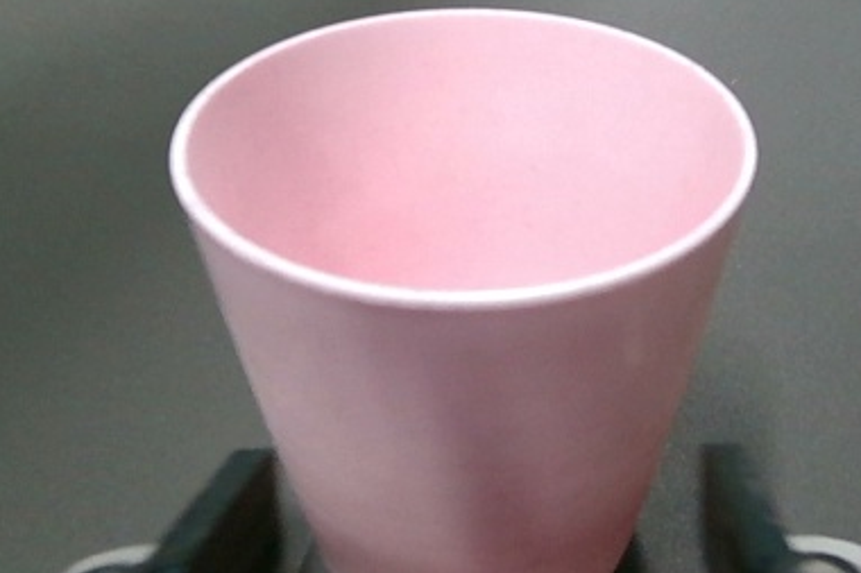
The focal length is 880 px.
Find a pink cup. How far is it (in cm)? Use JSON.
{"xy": [463, 214], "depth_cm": 16.1}
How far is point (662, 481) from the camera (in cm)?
17.0
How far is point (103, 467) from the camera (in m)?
0.167
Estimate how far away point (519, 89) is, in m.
0.149
